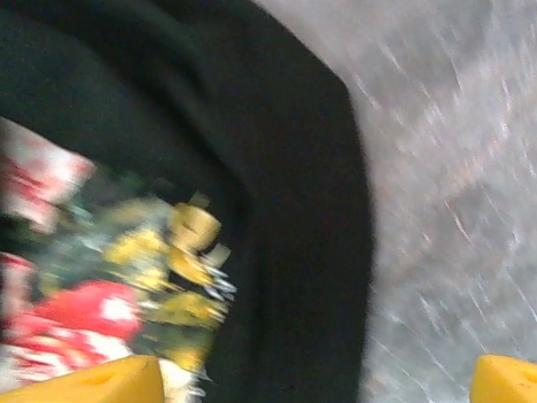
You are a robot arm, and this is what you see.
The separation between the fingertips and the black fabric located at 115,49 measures 5.8 in.
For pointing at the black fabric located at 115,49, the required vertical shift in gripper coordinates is up.
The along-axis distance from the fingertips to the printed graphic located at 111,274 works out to 3.6 in.
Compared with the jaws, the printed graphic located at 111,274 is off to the left.
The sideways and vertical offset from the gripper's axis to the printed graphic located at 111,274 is 3.5 in left and 1.5 in down.
